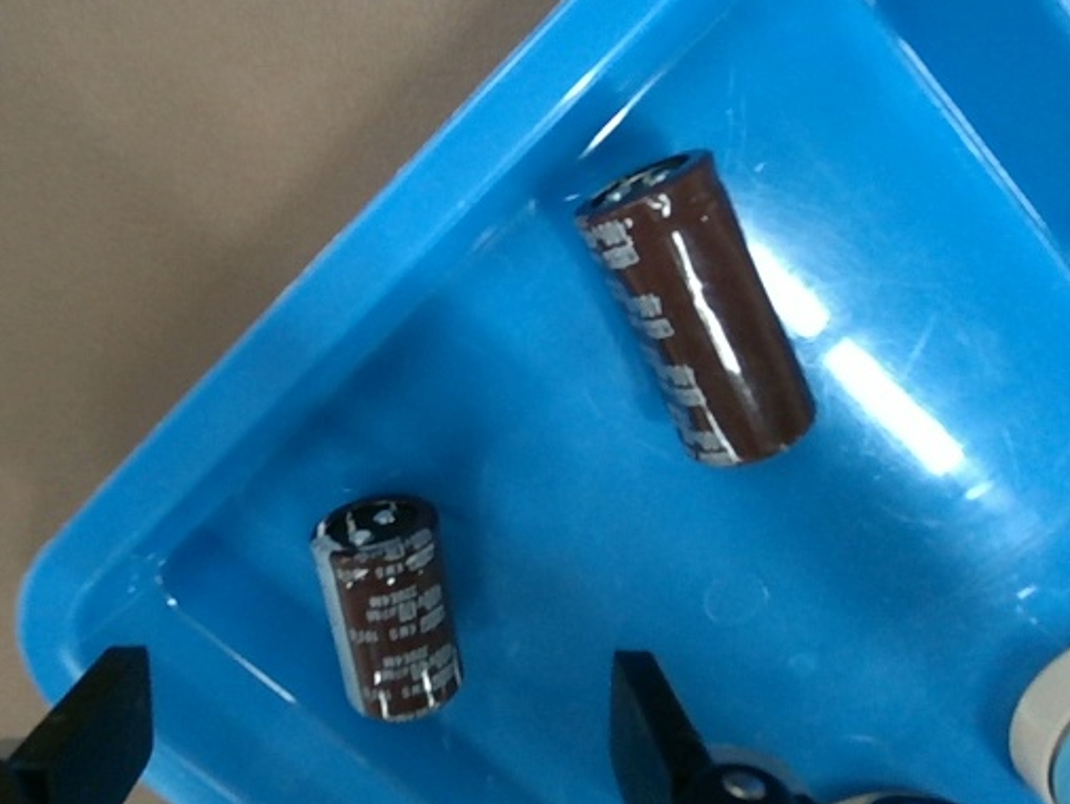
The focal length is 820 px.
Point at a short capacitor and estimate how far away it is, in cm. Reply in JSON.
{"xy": [385, 608], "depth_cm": 18.4}
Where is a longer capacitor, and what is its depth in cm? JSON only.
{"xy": [694, 307], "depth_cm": 16.1}
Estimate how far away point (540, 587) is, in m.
0.21
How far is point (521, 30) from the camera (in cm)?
17.2
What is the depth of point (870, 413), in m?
0.20
